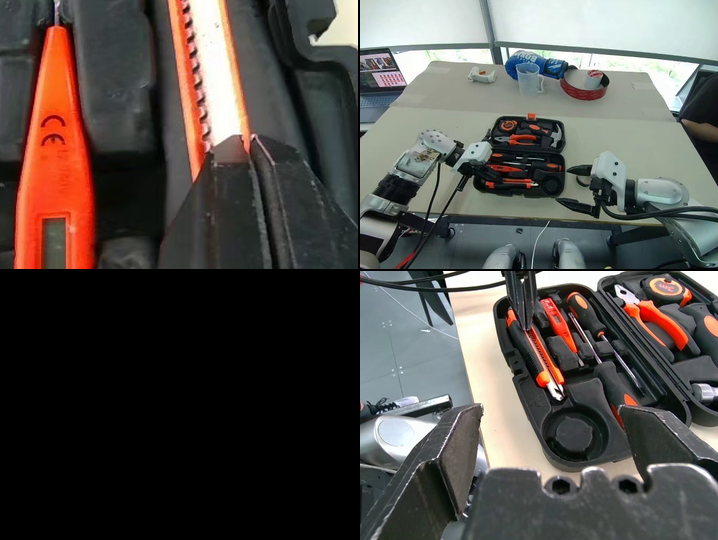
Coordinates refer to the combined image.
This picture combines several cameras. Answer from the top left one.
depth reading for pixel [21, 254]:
4.0 inches
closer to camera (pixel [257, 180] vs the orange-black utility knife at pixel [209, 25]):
pixel [257, 180]
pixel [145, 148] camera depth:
4.6 inches
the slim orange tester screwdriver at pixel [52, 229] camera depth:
4.1 inches
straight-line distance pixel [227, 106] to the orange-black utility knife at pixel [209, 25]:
1.0 inches
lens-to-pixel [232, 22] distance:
4.7 inches
